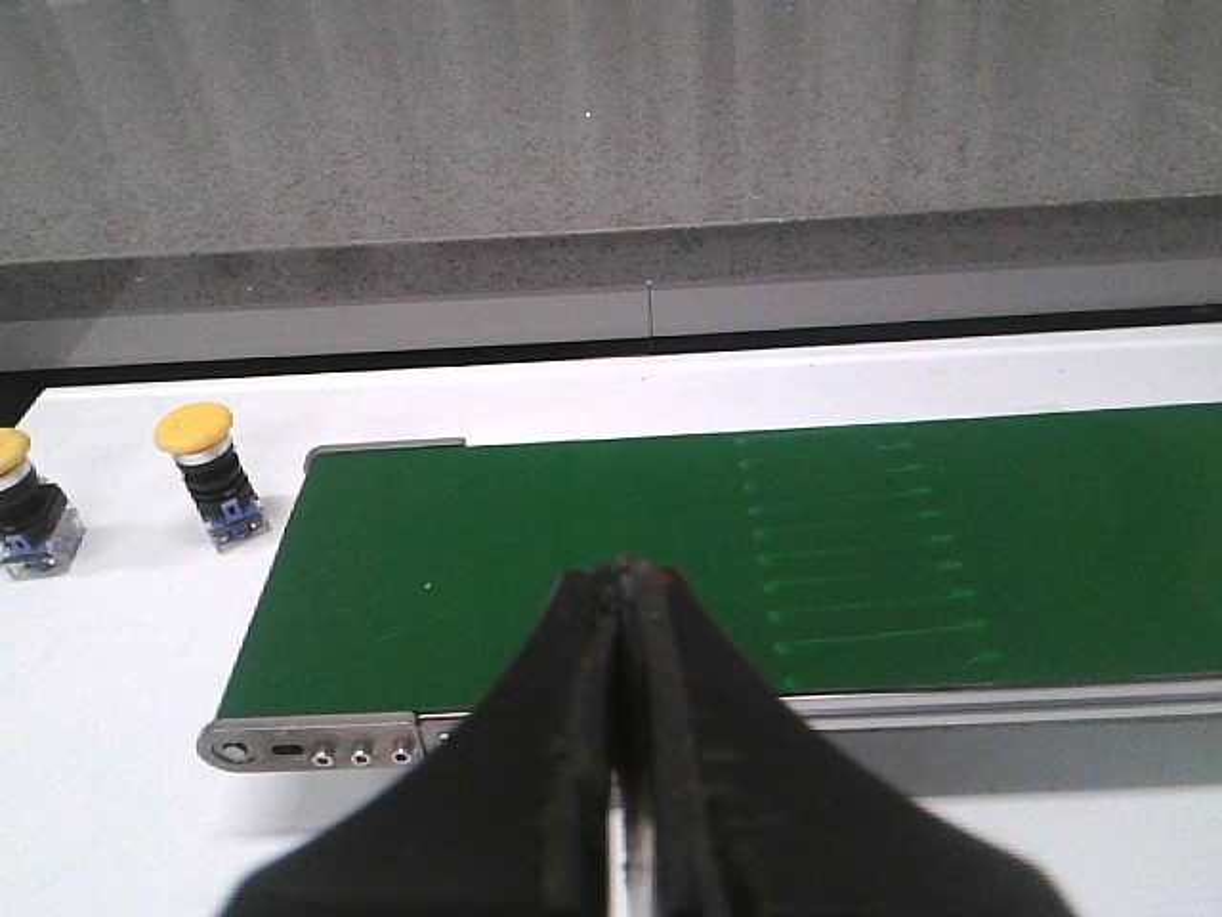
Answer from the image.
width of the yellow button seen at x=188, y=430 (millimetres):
36
